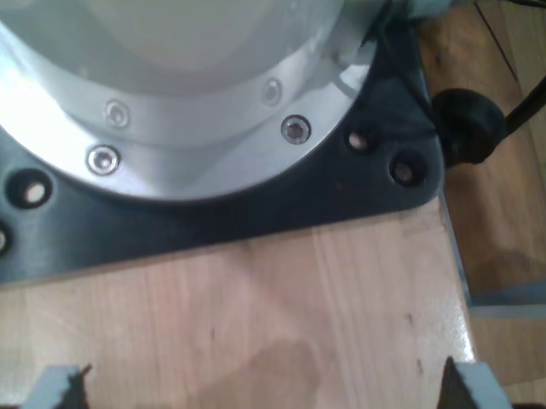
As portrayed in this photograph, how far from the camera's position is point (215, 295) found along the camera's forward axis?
0.604 feet

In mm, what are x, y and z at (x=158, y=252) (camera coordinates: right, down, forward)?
(-32, 13, 171)

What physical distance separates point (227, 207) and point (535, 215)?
3.426 feet

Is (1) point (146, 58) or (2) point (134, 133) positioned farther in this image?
(2) point (134, 133)

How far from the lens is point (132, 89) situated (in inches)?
3.96

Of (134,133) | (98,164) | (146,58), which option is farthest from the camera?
(98,164)

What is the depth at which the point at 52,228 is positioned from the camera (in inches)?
6.99

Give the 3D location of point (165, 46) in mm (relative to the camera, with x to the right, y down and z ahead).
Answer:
(-15, -22, 87)

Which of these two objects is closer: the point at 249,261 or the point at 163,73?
the point at 163,73

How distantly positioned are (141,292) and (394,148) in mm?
89

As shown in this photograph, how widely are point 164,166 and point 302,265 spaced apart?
0.207ft

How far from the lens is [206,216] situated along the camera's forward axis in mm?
165

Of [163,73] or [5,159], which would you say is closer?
[163,73]

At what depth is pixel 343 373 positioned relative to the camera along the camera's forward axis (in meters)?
0.18

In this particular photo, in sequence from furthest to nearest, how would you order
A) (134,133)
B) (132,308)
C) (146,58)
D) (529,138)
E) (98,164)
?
(529,138) → (132,308) → (98,164) → (134,133) → (146,58)

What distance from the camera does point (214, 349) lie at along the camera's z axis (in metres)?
0.18

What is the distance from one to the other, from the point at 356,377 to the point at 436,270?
0.137 feet

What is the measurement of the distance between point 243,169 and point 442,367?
0.09m

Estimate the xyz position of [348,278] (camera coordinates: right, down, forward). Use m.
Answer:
(0.023, 0.023, 0.190)

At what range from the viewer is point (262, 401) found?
0.594 ft

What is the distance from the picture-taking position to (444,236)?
0.20m

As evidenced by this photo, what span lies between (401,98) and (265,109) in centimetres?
8.8

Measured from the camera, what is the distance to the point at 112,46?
87 millimetres
